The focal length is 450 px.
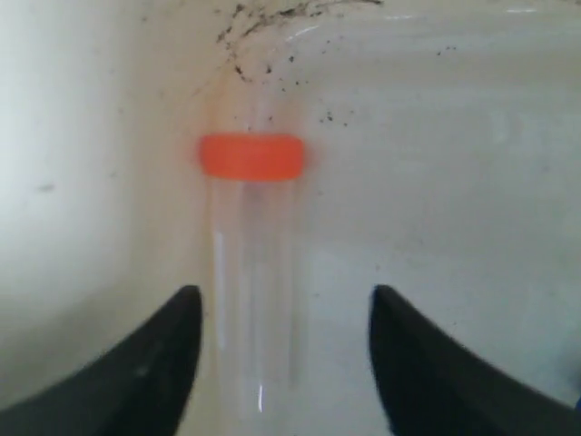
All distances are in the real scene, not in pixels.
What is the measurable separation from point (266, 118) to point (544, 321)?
0.365 feet

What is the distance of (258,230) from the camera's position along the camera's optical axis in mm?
169

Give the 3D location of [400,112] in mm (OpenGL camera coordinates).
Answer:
(36, 28, -145)

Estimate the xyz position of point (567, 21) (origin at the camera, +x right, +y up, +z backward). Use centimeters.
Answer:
(7.5, 4.8, -12.1)

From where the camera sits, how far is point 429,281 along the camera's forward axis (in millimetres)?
150

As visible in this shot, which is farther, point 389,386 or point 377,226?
point 377,226

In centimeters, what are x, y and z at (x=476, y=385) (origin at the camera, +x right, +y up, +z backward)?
(3.1, -3.1, -7.4)

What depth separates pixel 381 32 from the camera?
138 mm

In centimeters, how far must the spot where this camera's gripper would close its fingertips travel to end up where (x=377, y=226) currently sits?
5.0

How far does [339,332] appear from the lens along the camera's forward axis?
16.4 centimetres

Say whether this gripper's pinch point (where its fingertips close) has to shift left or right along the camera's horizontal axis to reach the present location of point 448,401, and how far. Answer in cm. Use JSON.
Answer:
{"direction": "right", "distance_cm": 2.5}

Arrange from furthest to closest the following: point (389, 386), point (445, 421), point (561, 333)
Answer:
point (561, 333) > point (389, 386) > point (445, 421)

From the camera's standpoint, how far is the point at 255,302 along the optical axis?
0.173 m

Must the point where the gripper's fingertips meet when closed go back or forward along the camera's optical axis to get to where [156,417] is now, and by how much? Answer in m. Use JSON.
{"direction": "back", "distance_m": 0.036}

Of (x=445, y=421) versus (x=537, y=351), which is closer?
(x=445, y=421)

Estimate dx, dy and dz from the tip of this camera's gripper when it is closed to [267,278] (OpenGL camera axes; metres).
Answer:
(-0.008, 0.001, -0.050)

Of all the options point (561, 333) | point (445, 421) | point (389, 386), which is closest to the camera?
point (445, 421)

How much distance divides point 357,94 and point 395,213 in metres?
0.042

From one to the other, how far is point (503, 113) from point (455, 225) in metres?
0.037

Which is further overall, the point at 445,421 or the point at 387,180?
the point at 387,180

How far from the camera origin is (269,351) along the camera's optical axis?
0.174 metres

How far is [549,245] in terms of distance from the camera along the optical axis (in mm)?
136

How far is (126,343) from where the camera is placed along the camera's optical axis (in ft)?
0.284

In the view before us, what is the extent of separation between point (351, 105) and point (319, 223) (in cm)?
4.3

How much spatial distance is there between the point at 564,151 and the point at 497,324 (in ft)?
0.187

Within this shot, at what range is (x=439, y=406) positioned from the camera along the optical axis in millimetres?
74
